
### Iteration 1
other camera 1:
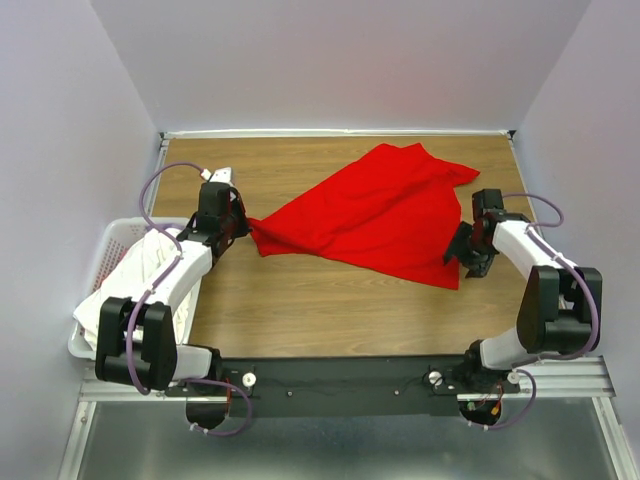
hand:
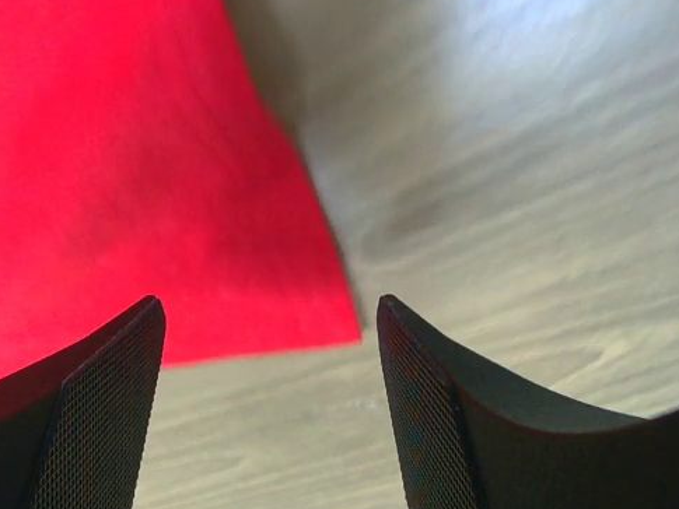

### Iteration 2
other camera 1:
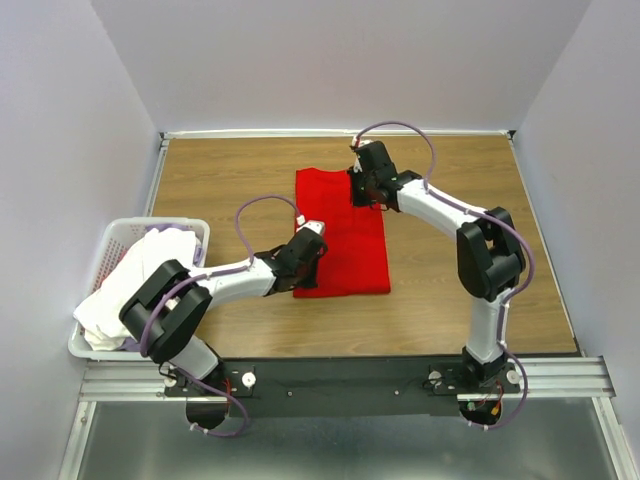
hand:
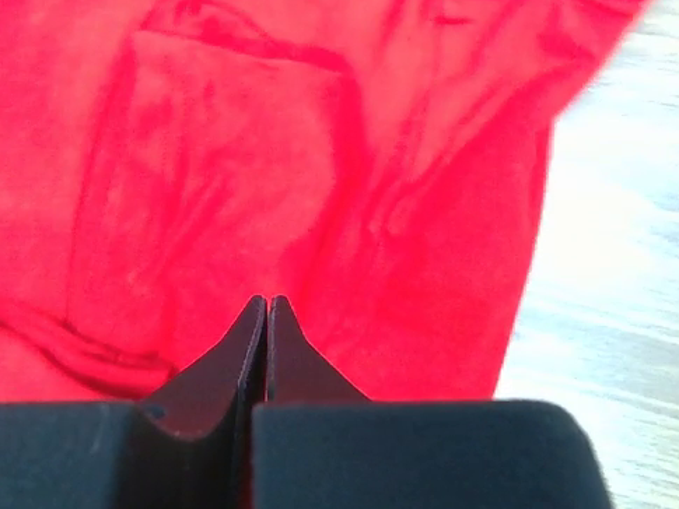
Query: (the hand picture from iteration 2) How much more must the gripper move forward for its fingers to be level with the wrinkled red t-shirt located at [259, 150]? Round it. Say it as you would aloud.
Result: Nine centimetres.
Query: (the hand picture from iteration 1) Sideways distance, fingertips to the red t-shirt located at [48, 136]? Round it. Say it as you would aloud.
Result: Six centimetres to the left.
